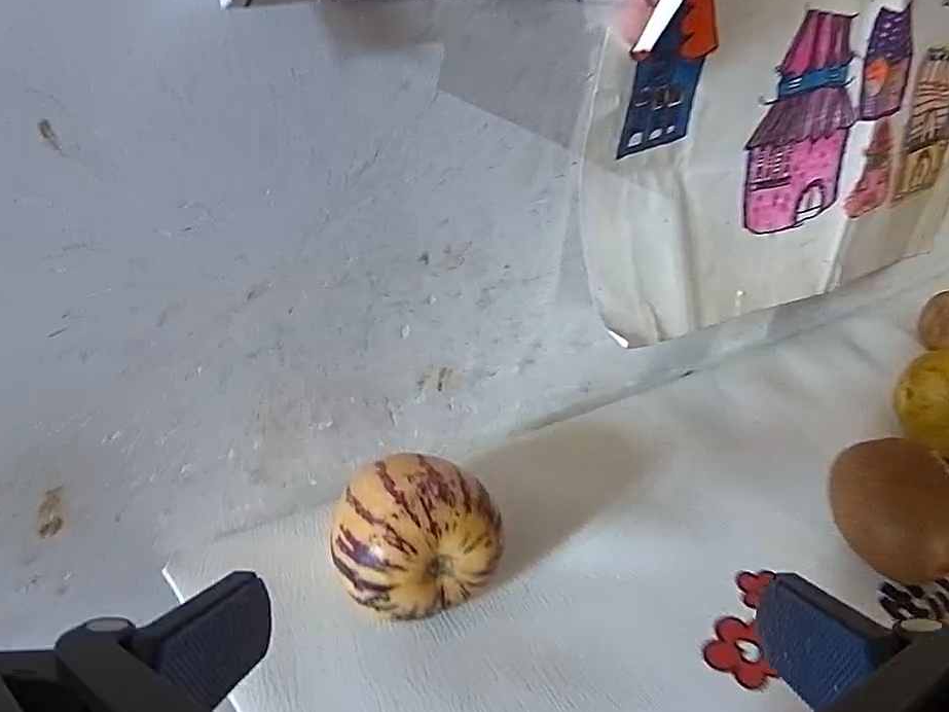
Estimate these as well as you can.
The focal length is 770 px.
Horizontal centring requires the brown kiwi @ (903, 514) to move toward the left.
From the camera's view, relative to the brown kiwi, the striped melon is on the left.
